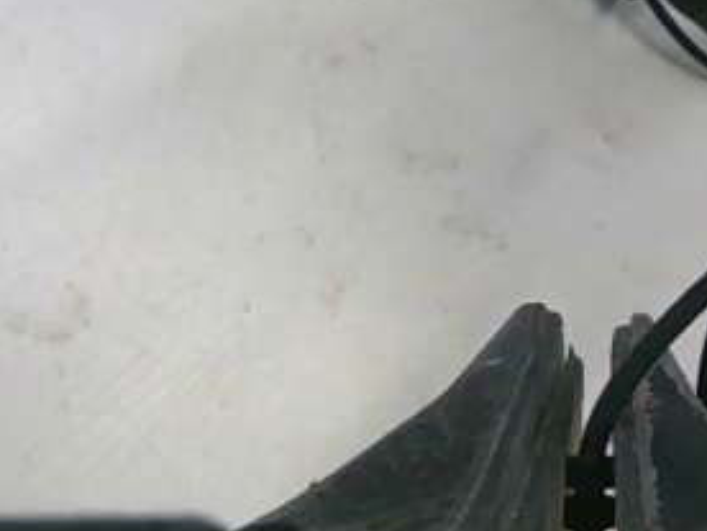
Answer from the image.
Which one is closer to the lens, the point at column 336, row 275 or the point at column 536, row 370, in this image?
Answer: the point at column 536, row 370
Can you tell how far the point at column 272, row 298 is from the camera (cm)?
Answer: 36.9 cm
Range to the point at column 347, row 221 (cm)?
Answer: 39.9 cm
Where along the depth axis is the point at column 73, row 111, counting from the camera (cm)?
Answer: 37.3 cm
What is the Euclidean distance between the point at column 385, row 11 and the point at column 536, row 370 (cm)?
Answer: 36.8 cm
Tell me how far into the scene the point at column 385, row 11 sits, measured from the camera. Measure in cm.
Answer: 46.4 cm
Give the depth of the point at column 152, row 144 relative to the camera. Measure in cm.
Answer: 37.9 cm
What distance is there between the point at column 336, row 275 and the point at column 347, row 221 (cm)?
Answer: 2.4 cm
